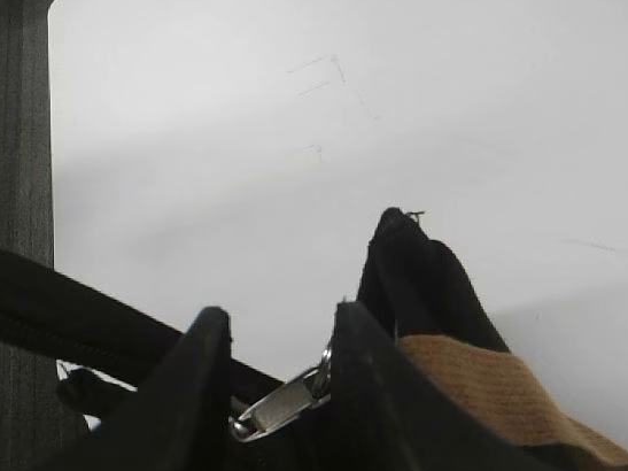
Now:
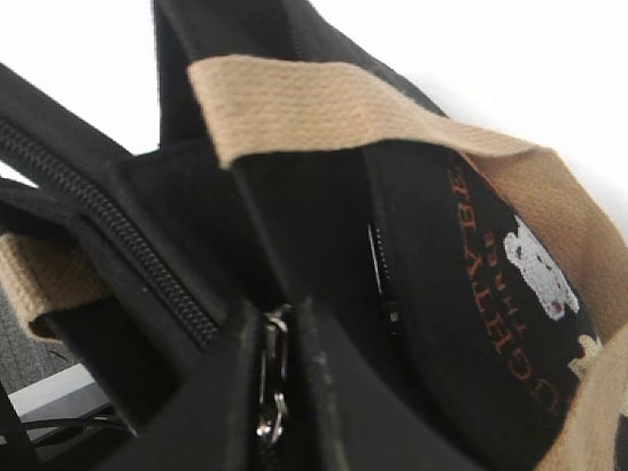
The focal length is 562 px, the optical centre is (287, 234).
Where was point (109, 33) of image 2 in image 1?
[207, 197]
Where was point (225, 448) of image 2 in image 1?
on the gripper
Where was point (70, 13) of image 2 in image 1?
[174, 166]
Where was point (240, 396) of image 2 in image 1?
on the gripper
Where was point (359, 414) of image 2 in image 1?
on the gripper
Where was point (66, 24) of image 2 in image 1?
[166, 175]
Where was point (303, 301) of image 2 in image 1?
moved
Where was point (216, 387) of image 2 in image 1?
on the gripper
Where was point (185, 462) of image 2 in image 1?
on the gripper
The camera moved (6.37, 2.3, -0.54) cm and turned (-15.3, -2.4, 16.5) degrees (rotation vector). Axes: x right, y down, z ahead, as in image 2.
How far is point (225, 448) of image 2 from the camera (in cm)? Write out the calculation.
Same point in image 1: it moves with the camera, so can't triangulate
Estimated depth ≈ 7.0 cm
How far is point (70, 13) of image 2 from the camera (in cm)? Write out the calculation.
Same point in image 1: (174, 166)
Lens distortion: small
With the camera's turn undone = (174, 166) rotated by (15.3, 2.4, -16.5) degrees = (154, 43)
Disparity in x = 154 − 70 = 84 px
Pixels from centre = 154 − 287 = -133 px
Depth = (focal length × move right − pixels from centre × move ahead) ÷ disparity = (562 × 6.37 − (-133) × (-0.54)) ÷ 84 = (3579.94 − 71.82) ÷ 84 = 3508.12 ÷ 84 = 41.8 cm
